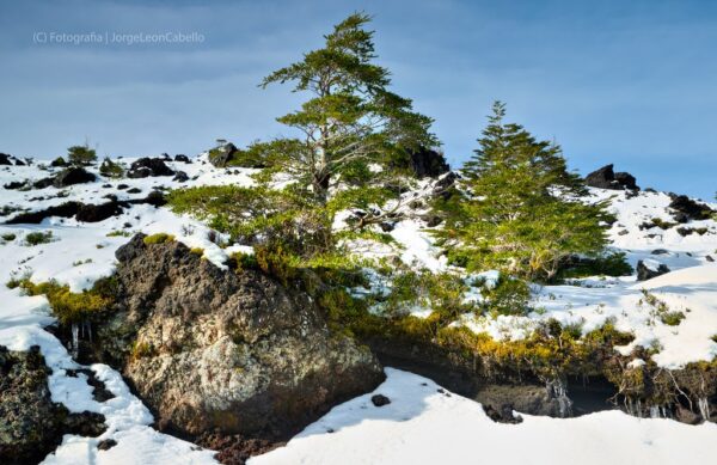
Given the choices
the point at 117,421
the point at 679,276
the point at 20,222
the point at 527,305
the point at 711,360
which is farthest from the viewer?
the point at 20,222

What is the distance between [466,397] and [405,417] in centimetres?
216

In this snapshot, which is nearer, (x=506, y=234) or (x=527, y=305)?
(x=527, y=305)

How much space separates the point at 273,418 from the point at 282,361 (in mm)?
1298

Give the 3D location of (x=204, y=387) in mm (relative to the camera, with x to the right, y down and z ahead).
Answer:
(-3509, 3550, 9750)

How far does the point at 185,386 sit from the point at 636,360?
37.3ft

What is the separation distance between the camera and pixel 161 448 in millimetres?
8664

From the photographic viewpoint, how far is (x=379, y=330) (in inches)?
512

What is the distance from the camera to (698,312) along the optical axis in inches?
488

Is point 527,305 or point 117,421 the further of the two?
point 527,305

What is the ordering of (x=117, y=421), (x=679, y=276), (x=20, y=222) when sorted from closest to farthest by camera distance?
1. (x=117, y=421)
2. (x=679, y=276)
3. (x=20, y=222)

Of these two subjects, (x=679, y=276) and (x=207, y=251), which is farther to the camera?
(x=679, y=276)

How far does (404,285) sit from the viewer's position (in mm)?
14742

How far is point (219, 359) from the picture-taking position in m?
10.1

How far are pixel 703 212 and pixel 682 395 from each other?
42.6 meters

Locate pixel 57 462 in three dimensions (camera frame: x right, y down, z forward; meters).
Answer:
(-5.61, 4.28, 7.96)

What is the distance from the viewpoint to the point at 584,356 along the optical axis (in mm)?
11555

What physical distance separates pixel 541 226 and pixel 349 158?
7627 mm

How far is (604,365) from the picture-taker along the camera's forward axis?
1143 centimetres

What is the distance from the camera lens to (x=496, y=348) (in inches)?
465

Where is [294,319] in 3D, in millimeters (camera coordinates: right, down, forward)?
(-1665, 2272, 11109)

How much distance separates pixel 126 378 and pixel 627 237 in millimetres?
41481

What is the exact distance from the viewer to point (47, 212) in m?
32.8
